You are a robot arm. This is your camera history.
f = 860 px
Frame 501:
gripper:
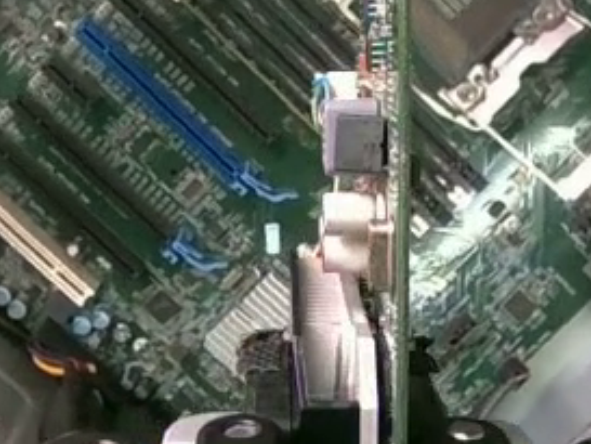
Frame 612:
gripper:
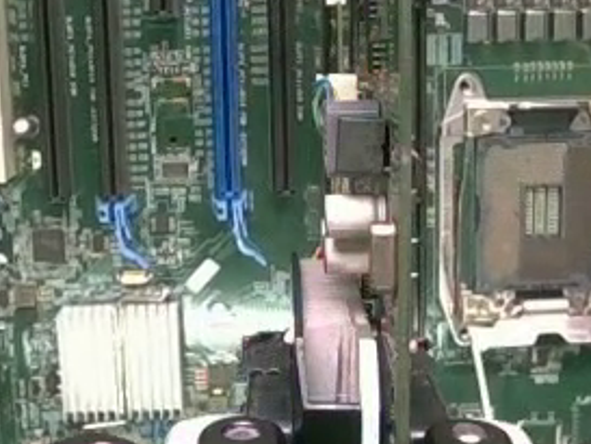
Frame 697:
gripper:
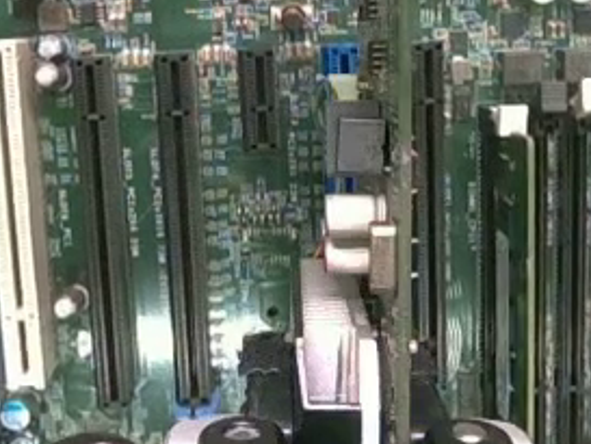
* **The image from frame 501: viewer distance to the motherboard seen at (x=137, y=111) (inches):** 14.1
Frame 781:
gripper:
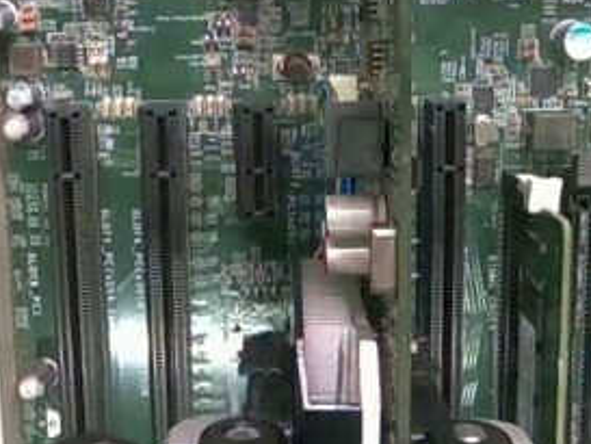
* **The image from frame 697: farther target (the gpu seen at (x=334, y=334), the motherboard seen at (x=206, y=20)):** motherboard
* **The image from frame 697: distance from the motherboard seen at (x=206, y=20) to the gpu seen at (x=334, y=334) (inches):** 4.0
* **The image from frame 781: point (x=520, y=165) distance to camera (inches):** 7.6
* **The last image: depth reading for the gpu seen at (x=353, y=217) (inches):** 5.2
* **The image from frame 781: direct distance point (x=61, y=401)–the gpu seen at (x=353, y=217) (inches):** 3.9
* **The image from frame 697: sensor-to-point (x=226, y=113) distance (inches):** 8.4
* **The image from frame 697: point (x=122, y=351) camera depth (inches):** 8.8
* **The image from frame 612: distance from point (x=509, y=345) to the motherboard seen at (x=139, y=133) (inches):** 6.1
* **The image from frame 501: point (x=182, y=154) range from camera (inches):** 14.3
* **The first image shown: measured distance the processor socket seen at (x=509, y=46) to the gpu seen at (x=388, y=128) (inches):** 9.6
